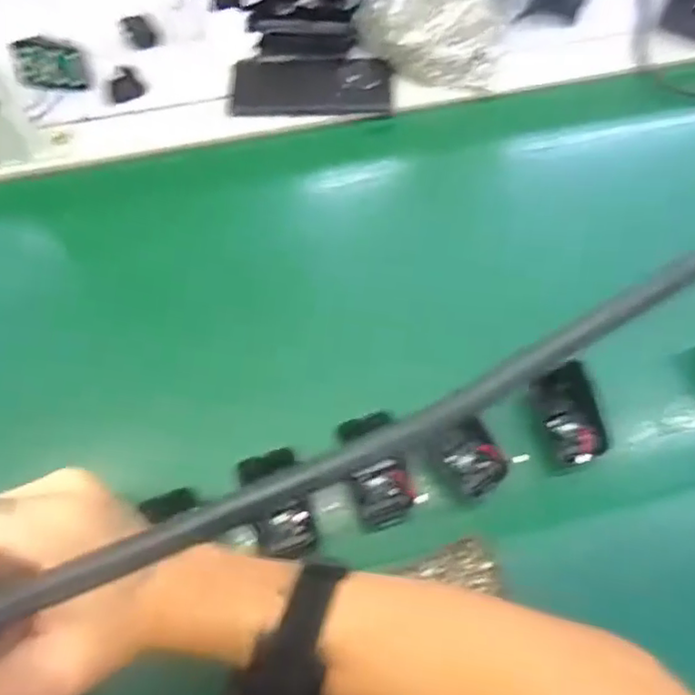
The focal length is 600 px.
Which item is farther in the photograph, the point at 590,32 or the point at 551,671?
the point at 590,32

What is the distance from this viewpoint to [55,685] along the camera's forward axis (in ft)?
0.77

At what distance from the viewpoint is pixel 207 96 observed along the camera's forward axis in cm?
58.6

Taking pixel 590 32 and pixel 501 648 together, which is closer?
pixel 501 648

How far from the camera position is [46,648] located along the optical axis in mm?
237

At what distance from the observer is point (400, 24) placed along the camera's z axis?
55.4 centimetres

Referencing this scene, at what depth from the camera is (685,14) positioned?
1.982ft

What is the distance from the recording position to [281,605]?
27.6 centimetres

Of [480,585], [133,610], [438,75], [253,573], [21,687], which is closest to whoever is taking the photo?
[21,687]

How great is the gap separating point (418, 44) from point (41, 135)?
14.11 inches

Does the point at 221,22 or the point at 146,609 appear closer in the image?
the point at 146,609

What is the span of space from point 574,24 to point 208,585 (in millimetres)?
647

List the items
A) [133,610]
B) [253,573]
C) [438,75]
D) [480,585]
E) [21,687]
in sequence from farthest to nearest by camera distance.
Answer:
[438,75]
[480,585]
[253,573]
[133,610]
[21,687]

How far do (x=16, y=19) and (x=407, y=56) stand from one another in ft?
1.21

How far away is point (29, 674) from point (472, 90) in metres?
0.57

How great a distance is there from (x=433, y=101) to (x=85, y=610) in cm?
51.6

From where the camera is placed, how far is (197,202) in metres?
0.67

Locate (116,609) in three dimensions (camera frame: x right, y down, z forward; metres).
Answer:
(-0.097, 0.111, 0.256)

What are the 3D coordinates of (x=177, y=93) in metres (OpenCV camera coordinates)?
(-0.167, -0.251, 0.594)

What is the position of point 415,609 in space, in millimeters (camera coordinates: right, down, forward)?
(32, 123, 282)

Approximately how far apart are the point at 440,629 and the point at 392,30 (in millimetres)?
503

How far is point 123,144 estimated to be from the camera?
1.873ft

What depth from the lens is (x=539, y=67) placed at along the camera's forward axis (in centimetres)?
59.9
